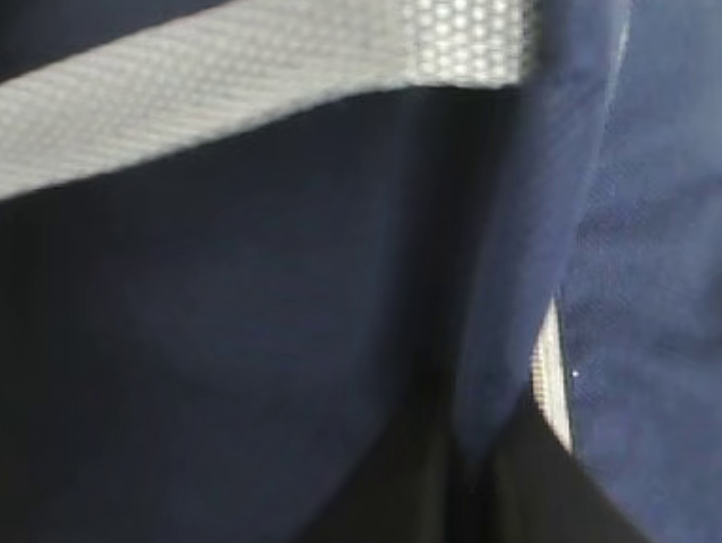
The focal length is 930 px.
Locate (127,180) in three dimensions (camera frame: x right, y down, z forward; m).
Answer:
(-0.029, -0.011, 0.118)

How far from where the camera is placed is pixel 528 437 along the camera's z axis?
0.098 metres

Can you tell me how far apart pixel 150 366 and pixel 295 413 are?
0.020m

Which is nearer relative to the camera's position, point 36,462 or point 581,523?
point 581,523

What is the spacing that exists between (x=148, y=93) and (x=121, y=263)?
0.026 metres

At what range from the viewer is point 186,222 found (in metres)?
0.119

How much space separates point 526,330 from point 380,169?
2.7cm

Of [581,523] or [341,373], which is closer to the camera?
[581,523]

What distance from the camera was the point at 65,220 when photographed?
12.1cm

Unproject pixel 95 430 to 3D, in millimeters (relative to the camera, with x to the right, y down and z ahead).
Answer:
(-35, 21, 129)

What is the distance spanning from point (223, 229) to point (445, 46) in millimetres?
39

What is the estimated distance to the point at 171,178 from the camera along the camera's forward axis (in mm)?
117

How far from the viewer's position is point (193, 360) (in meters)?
0.124

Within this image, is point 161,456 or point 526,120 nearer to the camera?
point 526,120

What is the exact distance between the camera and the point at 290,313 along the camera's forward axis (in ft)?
0.392

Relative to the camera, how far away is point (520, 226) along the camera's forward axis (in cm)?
9.8

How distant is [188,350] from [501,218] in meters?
0.047

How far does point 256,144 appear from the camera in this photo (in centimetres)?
11.4

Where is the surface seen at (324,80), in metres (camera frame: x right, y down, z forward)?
(-0.004, -0.020, 0.099)

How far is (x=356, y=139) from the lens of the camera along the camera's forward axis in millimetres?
112
